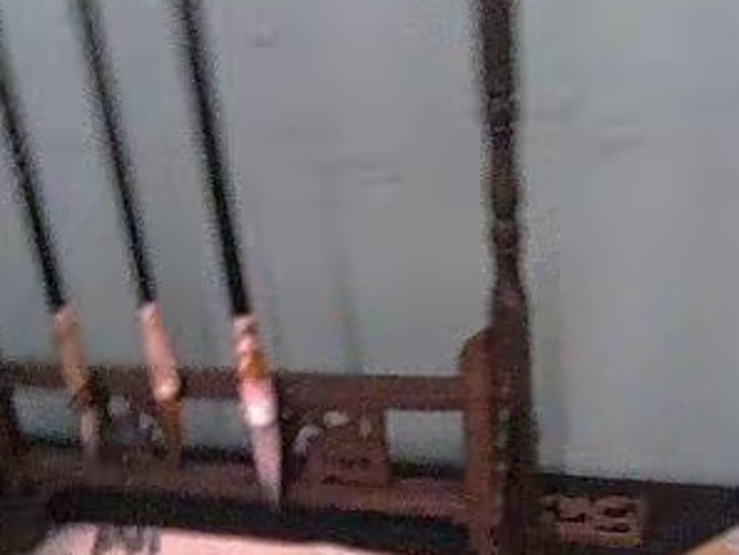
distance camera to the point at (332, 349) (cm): 52.8
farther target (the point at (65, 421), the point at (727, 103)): point at (65, 421)
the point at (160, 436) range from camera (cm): 42.1
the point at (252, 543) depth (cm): 46.3
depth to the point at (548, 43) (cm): 43.4
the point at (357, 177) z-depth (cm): 48.8
